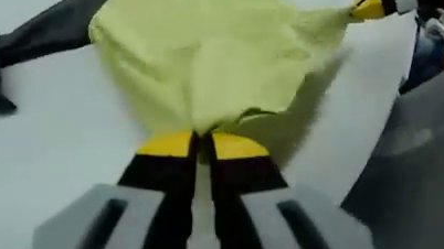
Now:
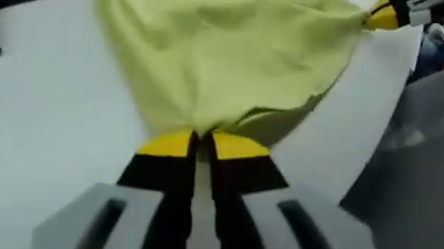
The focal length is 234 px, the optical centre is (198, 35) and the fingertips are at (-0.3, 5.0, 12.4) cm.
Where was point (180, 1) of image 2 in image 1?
[176, 41]
